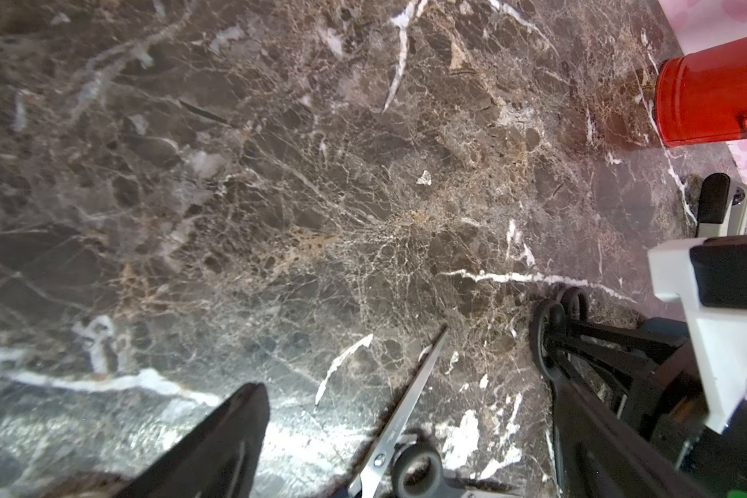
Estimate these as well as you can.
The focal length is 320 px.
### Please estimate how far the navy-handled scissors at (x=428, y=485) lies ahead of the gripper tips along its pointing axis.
4.4 cm.

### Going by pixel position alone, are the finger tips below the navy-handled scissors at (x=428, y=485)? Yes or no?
No.

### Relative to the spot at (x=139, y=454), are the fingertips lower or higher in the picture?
Higher.

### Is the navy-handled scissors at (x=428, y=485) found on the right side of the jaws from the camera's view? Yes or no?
Yes.

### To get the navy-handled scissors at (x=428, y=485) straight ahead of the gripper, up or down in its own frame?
Down.

